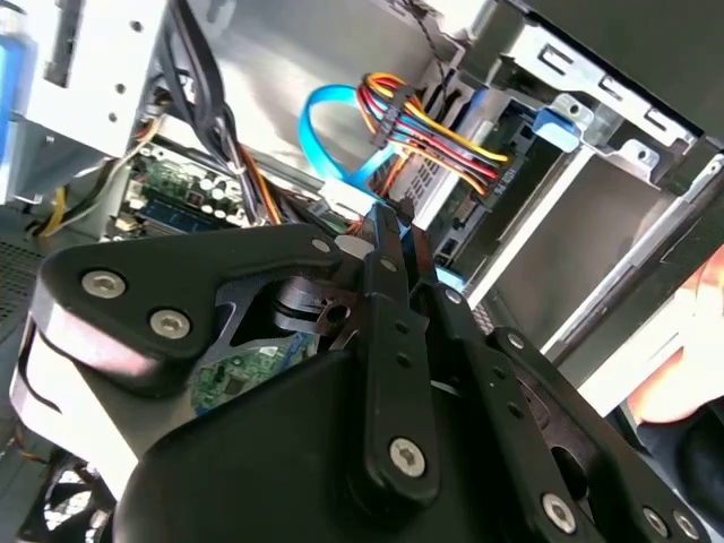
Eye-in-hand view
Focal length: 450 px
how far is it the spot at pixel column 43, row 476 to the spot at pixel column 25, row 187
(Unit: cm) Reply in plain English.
The 3D distance between the spot at pixel column 43, row 476 and the spot at pixel column 25, row 187 comes to 24.5 centimetres.
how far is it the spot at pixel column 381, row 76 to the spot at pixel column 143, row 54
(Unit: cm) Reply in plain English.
The 3D distance between the spot at pixel column 381, row 76 and the spot at pixel column 143, row 54 comes to 9.2 centimetres.
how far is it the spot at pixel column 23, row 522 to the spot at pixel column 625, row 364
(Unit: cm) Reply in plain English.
The 3D distance between the spot at pixel column 23, row 522 and the spot at pixel column 625, row 364 comes to 51.9 centimetres.
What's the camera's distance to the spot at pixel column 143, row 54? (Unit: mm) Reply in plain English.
The distance between the lens and the spot at pixel column 143, row 54 is 139 millimetres.
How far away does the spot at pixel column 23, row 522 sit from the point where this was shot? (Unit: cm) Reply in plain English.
Relative to the camera, the spot at pixel column 23, row 522 sits at a depth of 28.7 centimetres.
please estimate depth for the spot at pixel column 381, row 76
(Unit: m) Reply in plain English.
From where the picture was taken, the spot at pixel column 381, row 76 is about 0.187 metres away.
